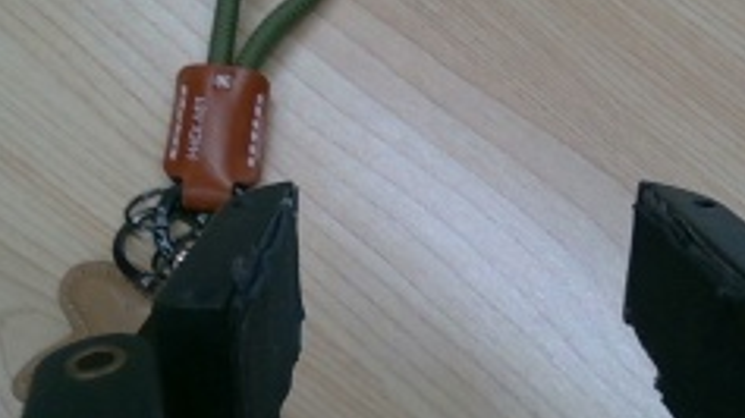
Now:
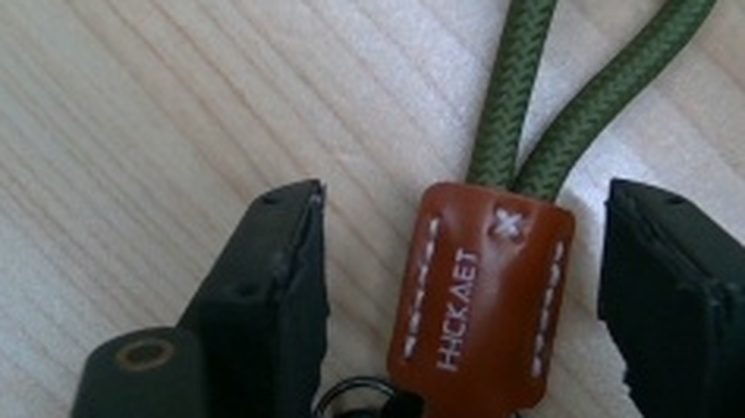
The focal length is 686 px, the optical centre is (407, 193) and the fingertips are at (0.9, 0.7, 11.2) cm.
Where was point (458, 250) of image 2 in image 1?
[195, 97]
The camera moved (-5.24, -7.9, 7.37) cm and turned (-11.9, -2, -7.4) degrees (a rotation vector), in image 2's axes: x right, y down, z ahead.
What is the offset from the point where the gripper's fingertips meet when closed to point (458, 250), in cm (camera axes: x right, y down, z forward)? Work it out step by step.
Match in image 1: (195, 97)
Lens distortion: small
Corrected for the turn = (195, 97) rotated by (11.9, 2, 7.4) degrees = (234, -80)
Disparity in y = -80 - 250 = -330 px
Pixels from centre = -80 - 193 = -273 px
Depth = (focal length · move down - pixels from centre · move ahead) / disparity = (686 · (-7.9) - (-273) · 7.37) / (-330) = (-5419.4 - (-2012.01)) / (-330) = -3407.39 / (-330) = 10.3 cm
Right of the camera = (x - centre x) · depth / focal length = (458 - 407) · 10.3 / 686 = 0.8 cm
Down from the camera = (y - centre y) · depth / focal length = (250 - 193) · 10.3 / 686 = 0.9 cm
From the fingertips = (right, down, depth) - fingertips = (0.8, 0.9, 10.3) - (0.9, 0.7, 11.2) = (-0.1, 0.2, -0.9) cm
Is that point where the fingertips would close? yes
